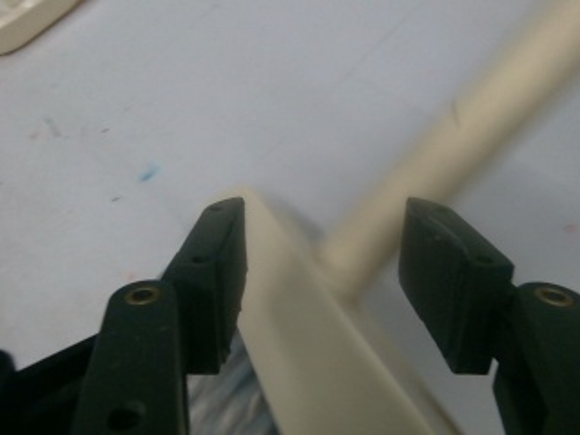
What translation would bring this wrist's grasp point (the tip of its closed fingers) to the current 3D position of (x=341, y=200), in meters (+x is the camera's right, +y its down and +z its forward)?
(0.015, -0.015, 0.077)

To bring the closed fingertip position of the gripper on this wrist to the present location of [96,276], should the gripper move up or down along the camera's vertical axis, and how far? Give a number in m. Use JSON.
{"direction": "down", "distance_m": 0.023}

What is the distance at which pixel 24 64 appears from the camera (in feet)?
0.936

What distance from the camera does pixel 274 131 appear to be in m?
0.215

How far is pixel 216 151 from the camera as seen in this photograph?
217 millimetres

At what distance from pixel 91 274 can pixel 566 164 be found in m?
0.232

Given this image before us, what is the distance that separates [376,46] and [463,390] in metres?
0.184

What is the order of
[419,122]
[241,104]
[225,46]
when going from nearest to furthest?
[419,122]
[241,104]
[225,46]

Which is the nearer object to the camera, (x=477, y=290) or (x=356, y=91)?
(x=477, y=290)

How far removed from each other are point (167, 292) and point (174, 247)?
130mm

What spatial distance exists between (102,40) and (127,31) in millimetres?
19

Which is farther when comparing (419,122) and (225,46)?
(225,46)

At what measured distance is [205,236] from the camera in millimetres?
85

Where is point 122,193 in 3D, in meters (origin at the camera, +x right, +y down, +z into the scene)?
(-0.092, -0.013, 0.217)

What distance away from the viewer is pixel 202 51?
0.254 m

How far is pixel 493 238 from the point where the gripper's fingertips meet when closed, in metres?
0.096

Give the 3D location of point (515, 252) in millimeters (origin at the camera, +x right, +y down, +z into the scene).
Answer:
(95, 15, 164)

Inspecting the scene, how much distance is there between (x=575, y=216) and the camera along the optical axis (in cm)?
16.5

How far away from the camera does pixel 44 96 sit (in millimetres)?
265

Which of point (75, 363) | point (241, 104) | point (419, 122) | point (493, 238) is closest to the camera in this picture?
point (75, 363)

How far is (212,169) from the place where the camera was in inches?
8.34

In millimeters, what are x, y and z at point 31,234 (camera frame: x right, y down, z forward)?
(-142, 10, 217)

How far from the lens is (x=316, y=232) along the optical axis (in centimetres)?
18.5

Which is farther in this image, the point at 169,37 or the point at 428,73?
the point at 169,37

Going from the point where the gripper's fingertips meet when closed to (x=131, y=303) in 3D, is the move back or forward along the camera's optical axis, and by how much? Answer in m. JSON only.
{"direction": "back", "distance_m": 0.044}

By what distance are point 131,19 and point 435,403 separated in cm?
30.5

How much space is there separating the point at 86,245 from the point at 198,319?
16.0cm
